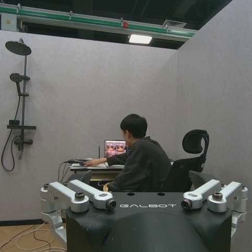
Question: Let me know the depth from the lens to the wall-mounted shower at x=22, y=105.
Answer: 2.30 meters

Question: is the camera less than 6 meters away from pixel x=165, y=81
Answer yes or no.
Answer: yes

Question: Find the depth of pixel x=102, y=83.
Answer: 2.46 meters

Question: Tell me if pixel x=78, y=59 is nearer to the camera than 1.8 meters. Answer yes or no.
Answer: no

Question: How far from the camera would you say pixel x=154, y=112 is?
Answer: 2.56 meters

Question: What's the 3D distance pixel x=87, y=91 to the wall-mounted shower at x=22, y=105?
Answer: 0.73 meters

